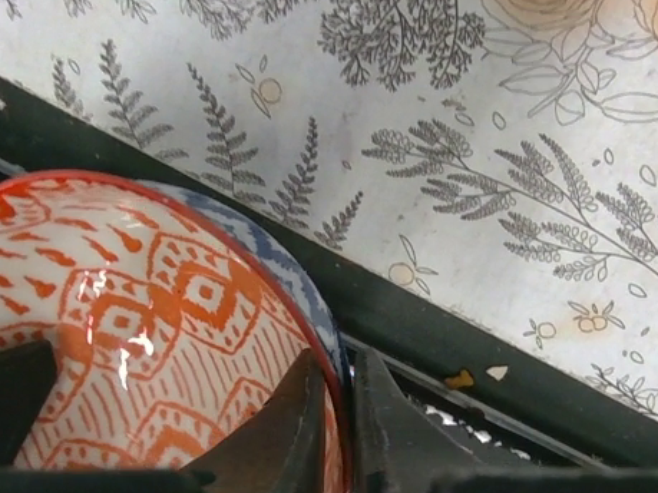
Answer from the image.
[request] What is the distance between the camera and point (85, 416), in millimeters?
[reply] 187 mm
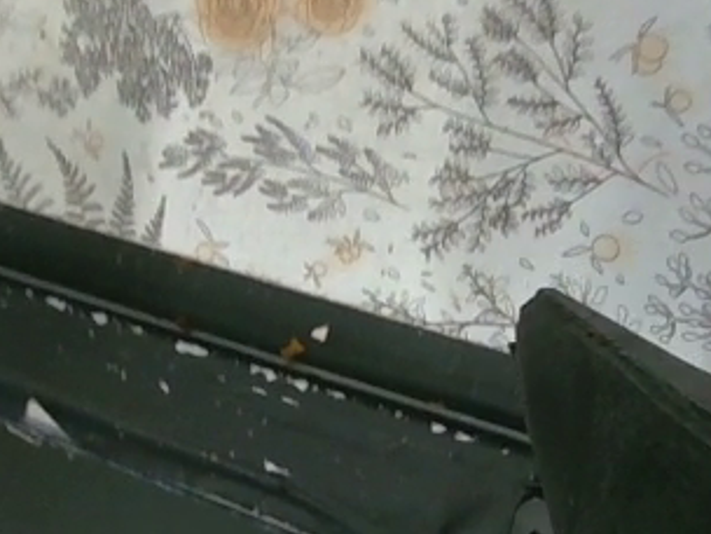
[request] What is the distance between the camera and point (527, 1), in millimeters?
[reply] 361 mm
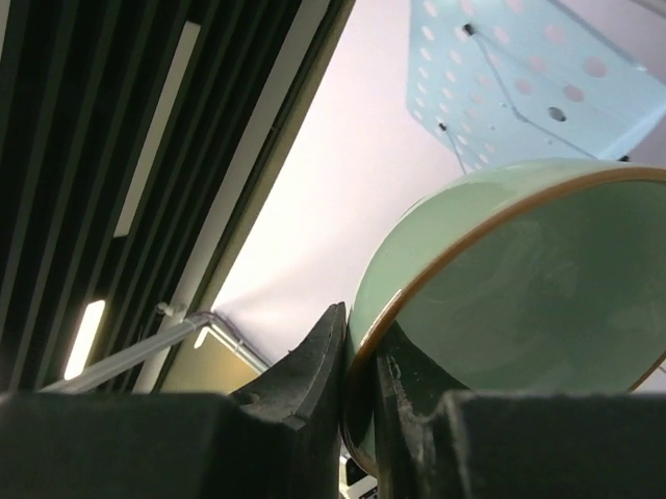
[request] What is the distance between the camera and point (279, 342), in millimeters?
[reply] 1099 mm
